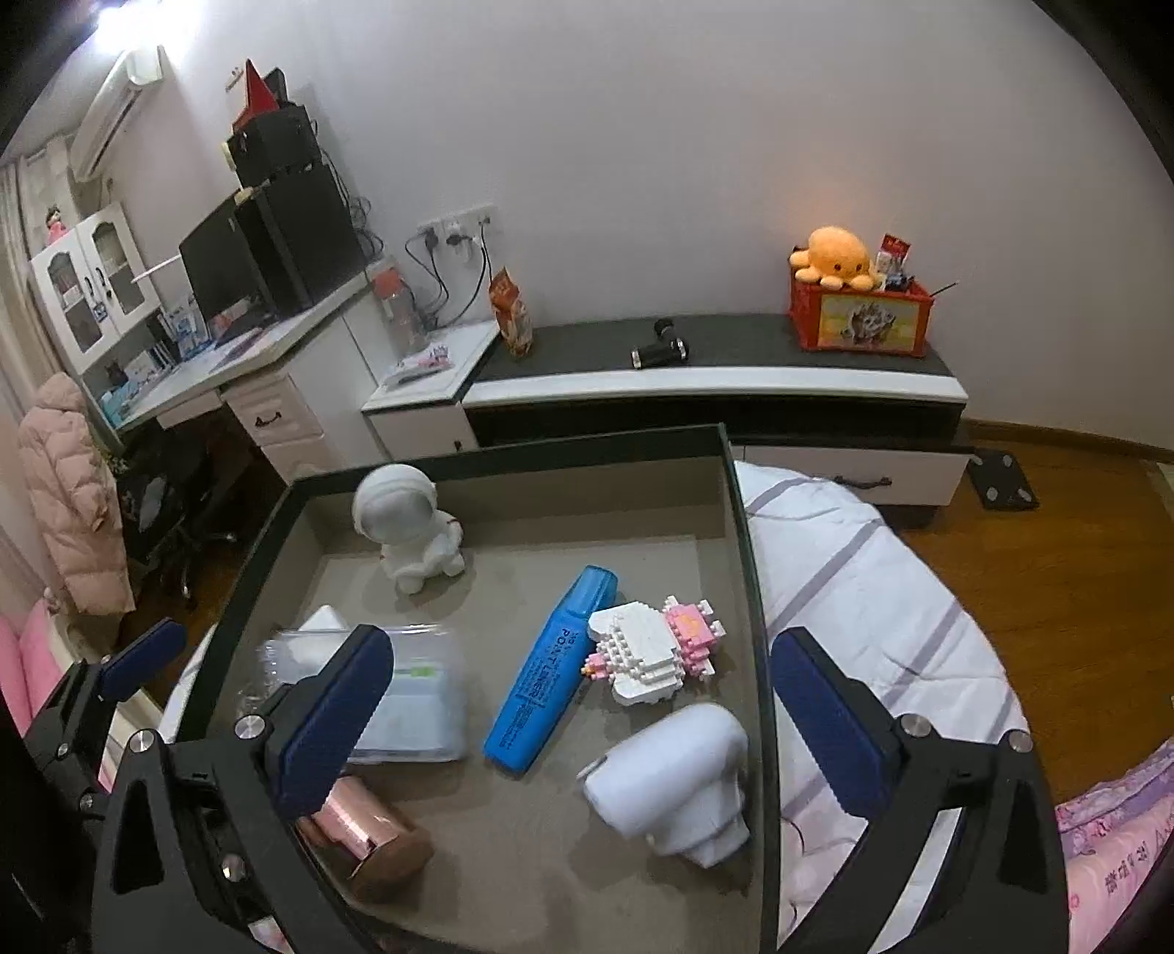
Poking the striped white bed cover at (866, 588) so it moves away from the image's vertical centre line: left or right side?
left
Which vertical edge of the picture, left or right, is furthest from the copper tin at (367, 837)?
right
